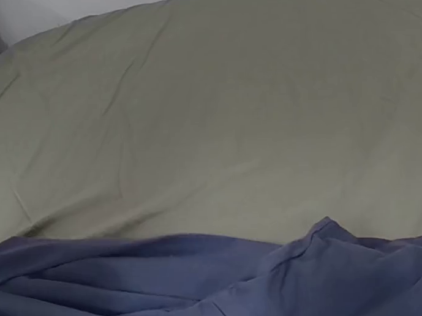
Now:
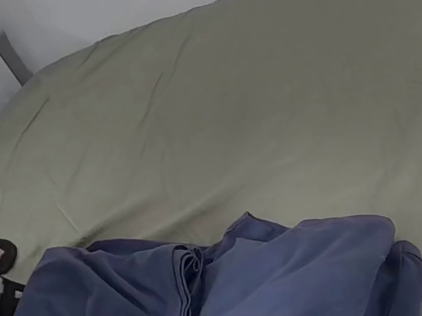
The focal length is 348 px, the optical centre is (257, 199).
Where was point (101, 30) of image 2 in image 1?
[80, 10]
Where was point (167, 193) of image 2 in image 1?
[122, 188]
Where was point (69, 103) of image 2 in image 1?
[38, 82]
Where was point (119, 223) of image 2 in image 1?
[70, 215]
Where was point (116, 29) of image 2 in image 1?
[96, 10]
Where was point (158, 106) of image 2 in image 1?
[125, 95]
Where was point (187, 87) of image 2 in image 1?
[155, 79]
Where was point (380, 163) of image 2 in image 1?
[340, 178]
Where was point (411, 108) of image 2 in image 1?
[378, 124]
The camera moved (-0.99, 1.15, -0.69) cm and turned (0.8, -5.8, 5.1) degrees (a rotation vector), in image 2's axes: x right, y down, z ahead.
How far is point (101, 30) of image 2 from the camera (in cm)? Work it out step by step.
In image 1: (80, 10)
Lens distortion: too large to triangulate
Depth ~ 120.5 cm
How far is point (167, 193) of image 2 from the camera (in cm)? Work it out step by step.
In image 1: (122, 188)
Lens distortion: too large to triangulate
Depth ~ 41.6 cm
